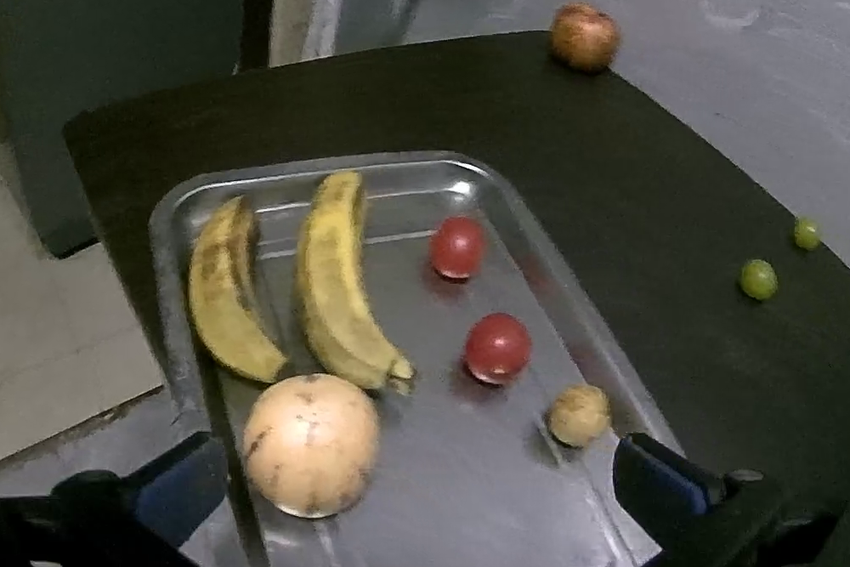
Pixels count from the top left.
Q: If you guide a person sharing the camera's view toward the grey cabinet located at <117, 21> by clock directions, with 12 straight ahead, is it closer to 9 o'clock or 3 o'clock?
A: 9 o'clock
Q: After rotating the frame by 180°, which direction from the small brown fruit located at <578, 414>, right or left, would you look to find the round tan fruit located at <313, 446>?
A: right
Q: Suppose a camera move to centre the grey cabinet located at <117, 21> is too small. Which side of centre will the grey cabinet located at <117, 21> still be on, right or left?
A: left
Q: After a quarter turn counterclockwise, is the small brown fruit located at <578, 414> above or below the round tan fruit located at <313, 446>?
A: above
